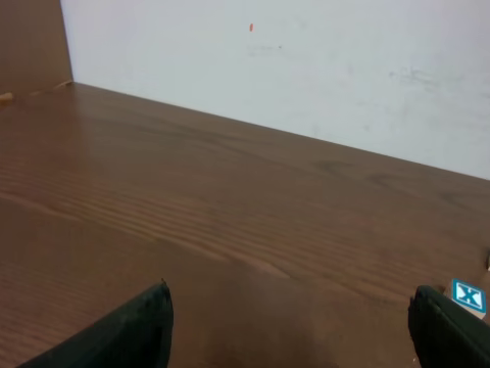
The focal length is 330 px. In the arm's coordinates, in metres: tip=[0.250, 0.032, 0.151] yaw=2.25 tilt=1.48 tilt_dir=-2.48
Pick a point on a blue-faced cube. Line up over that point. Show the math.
Blue-faced cube: at (468, 295)
Going straight down, the gripper lands: below the image
Error right in the image ≈ 0.188 m
Error up in the image ≈ 0.139 m
Image right, in the arm's axes = (cos(yaw), sin(yaw)) = (cos(2.25), sin(2.25)) = (-0.628, 0.778)
Image up, in the arm's axes = (-sin(yaw), cos(yaw)) = (-0.778, -0.628)
Move = error right × image right + error up × image up = 0.188 × (-0.628, 0.778) + 0.139 × (-0.778, -0.628) = (-0.226, 0.059) m
Goal = tip + move = (0.250, 0.032) + (-0.226, 0.059) = (0.024, 0.091) m
Length of the move = √((-0.226)² + 0.059²) = 0.234 m
Lined up already (within 0.02 m)? 0.234 ≥ 0.02, so no
